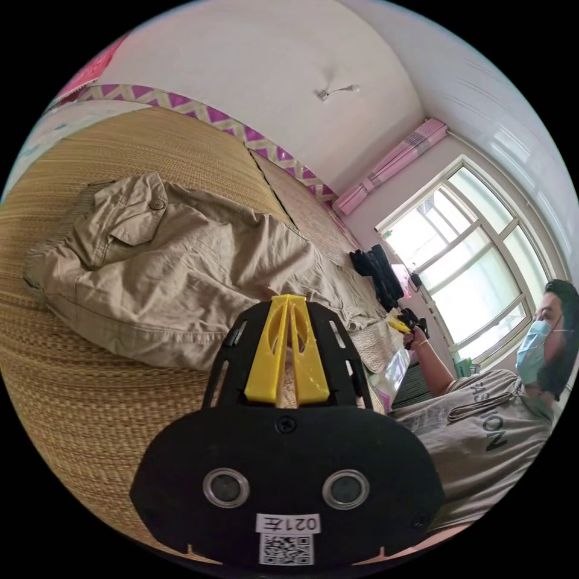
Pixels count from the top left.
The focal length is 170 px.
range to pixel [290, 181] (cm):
196.2
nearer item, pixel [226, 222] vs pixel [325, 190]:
pixel [226, 222]
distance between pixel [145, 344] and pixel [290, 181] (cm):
237.5
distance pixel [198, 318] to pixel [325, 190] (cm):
361.2
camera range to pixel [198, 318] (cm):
28.5
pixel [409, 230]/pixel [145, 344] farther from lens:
pixel [409, 230]
